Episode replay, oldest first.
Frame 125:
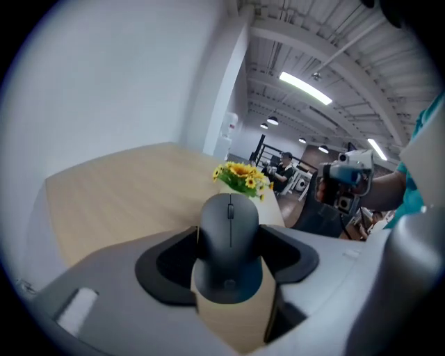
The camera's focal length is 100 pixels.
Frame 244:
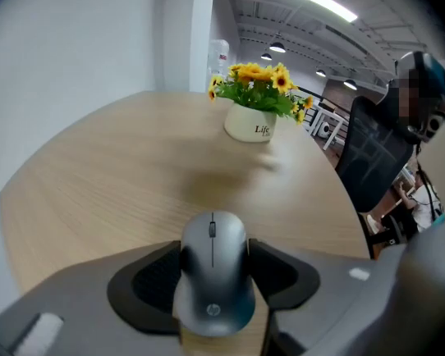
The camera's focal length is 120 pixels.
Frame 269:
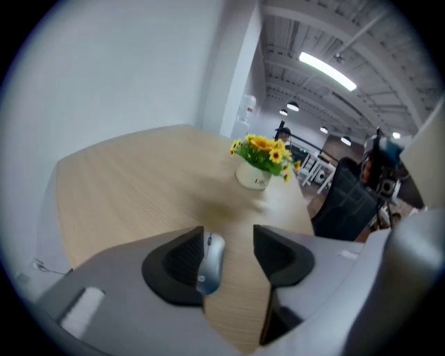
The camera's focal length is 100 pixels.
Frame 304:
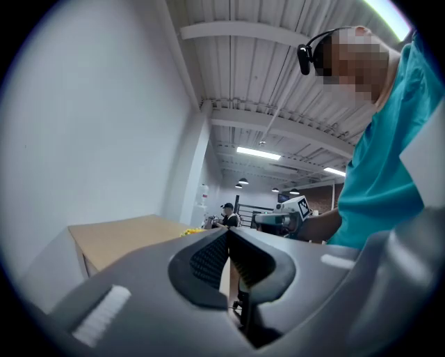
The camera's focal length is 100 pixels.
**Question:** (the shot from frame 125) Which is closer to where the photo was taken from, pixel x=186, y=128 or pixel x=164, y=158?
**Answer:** pixel x=164, y=158

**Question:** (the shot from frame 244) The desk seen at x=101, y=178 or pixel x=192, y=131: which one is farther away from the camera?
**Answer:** pixel x=192, y=131

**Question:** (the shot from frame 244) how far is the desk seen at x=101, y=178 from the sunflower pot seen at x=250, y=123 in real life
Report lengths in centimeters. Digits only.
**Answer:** 31.4

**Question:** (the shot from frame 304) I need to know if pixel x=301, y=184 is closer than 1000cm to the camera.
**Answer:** yes

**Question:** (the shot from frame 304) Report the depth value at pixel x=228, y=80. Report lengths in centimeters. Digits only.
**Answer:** 135.1

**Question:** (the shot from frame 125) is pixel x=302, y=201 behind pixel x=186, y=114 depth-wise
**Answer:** yes

